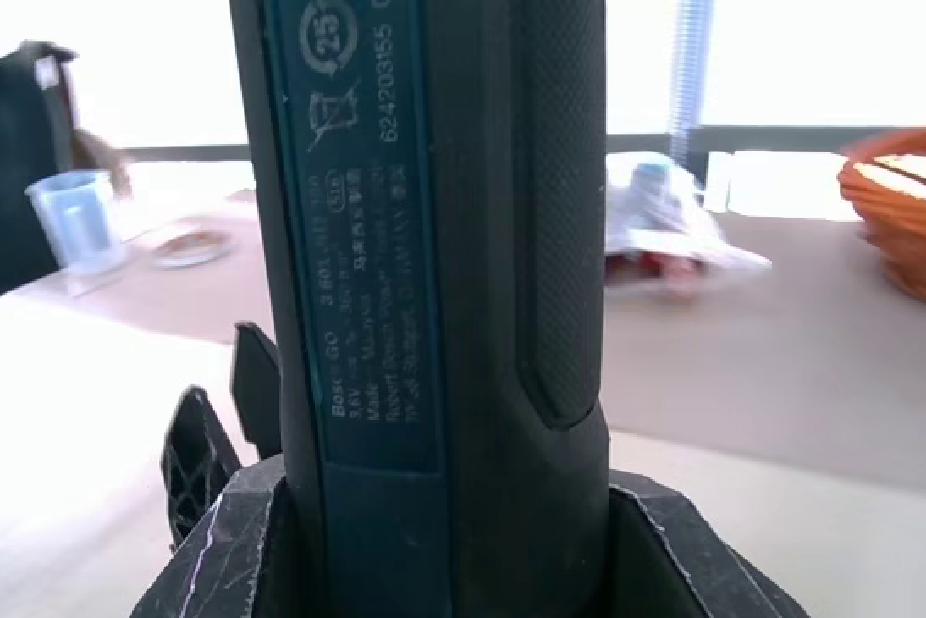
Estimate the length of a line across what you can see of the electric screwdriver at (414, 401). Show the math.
True size ~ 3.2 cm
Edge pixels: (281, 402), (596, 400)
Size in pixels = sqrt((596 - 281)**2 + (402 - 400)**2) = 315 px
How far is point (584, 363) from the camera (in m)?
0.065
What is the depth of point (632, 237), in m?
0.470
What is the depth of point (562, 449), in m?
0.066
